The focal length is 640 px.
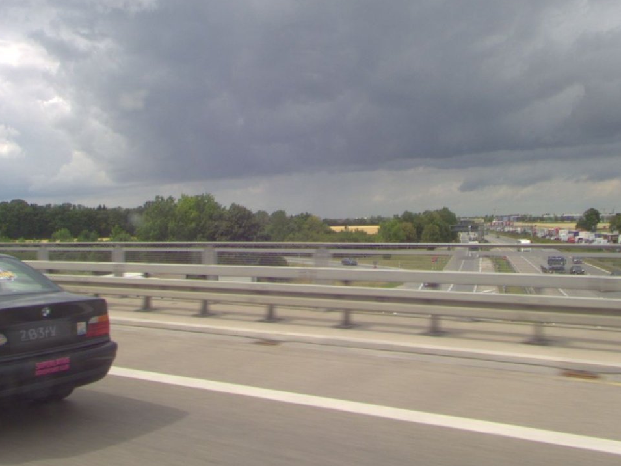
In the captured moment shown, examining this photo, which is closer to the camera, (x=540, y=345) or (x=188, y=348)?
(x=540, y=345)

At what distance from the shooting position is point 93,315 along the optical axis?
4295 millimetres

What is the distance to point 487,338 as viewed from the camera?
8428 millimetres

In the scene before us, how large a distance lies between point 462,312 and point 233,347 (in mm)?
2995

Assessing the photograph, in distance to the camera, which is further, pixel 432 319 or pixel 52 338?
pixel 432 319

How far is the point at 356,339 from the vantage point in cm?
842

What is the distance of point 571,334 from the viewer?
8502mm

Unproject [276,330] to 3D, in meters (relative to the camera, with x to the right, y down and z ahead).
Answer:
(-0.51, 1.36, 9.26)

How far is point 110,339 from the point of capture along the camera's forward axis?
15.0 ft

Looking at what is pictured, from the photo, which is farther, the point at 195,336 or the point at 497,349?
the point at 195,336

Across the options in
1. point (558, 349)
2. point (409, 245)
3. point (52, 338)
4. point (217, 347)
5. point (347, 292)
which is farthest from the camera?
point (409, 245)

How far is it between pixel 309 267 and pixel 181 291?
85.2 inches

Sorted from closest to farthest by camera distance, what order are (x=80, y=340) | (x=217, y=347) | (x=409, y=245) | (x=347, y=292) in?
1. (x=80, y=340)
2. (x=217, y=347)
3. (x=347, y=292)
4. (x=409, y=245)

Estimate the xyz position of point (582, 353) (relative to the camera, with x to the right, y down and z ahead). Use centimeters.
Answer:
(313, 133, 748)

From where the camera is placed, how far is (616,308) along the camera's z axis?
287 inches

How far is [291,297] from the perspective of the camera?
9.48 metres

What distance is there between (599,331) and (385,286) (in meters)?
3.01

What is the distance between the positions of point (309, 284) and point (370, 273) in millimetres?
2019

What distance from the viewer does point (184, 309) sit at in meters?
11.2

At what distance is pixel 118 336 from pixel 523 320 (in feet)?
16.7

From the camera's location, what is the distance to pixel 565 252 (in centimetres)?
887

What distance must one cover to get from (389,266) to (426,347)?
2269mm

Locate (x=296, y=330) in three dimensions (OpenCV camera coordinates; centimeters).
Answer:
(-22, 134, 918)
